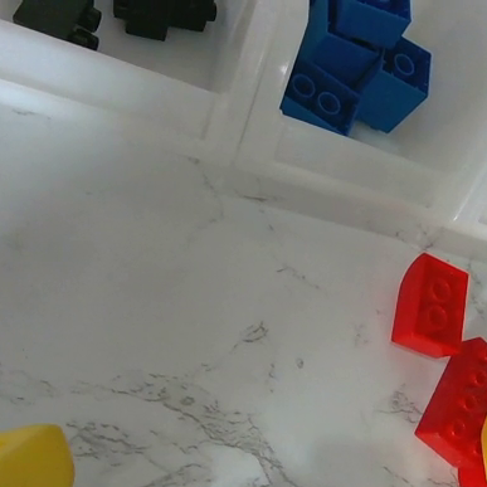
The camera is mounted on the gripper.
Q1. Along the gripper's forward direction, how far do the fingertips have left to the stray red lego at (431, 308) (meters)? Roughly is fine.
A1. To be level with the stray red lego at (431, 308), the gripper must still advance 0.16 m.

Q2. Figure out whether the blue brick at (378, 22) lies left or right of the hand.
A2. Horizontally, the blue brick at (378, 22) is offset from the gripper to the right.

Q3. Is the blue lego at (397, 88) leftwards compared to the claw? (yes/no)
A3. no

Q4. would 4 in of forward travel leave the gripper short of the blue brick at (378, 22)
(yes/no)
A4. yes

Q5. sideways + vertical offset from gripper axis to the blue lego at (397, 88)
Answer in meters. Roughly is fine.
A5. The in-plane displacement from the gripper axis to the blue lego at (397, 88) amounts to 0.04 m to the right and 0.04 m up.

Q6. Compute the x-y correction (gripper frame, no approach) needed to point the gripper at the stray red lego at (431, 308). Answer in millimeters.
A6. The alignment correction needed for the stray red lego at (431, 308) in the gripper's own frame is 58 mm to the right and 59 mm down.

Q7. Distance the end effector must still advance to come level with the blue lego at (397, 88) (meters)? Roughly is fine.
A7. Ignoring sideways offset, the blue lego at (397, 88) is ahead of the fingertips along the approach axis by 0.22 m.

